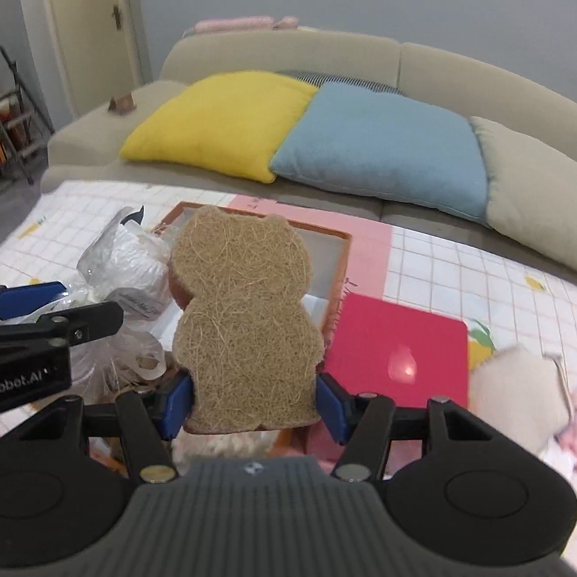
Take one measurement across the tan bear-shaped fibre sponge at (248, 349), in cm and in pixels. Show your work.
Physical size ≈ 9.1 cm
Edge pixels: (245, 215), (250, 431)
Size in the image = √((250 − 245)² + (431 − 215)²) = 216 px
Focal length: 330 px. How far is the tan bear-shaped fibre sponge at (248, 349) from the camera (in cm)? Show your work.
Distance from the camera = focal length × physical size ÷ size in the image = 330 × 9.1 ÷ 216 = 13.9 cm
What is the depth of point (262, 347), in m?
0.134
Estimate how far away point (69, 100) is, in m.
1.810
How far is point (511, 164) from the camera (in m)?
0.472
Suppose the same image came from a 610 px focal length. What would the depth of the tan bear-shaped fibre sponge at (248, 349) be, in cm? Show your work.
Distance from the camera = focal length × physical size ÷ size in the image = 610 × 9.1 ÷ 216 = 25.7 cm
